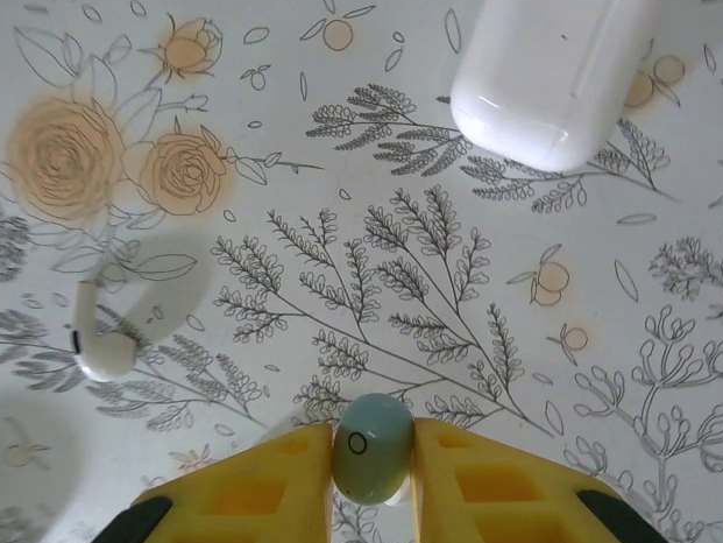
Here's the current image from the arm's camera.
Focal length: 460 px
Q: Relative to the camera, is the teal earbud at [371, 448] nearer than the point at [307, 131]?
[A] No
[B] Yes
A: [B]
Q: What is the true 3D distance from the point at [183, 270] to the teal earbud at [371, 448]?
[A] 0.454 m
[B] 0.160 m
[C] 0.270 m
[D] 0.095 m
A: [D]
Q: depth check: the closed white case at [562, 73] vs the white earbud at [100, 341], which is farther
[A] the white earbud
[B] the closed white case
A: [A]
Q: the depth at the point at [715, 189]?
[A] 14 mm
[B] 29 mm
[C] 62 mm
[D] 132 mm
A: [D]
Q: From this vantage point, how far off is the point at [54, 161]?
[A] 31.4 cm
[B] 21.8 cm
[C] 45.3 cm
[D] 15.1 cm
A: [D]
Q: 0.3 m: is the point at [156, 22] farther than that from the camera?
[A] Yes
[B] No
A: [B]
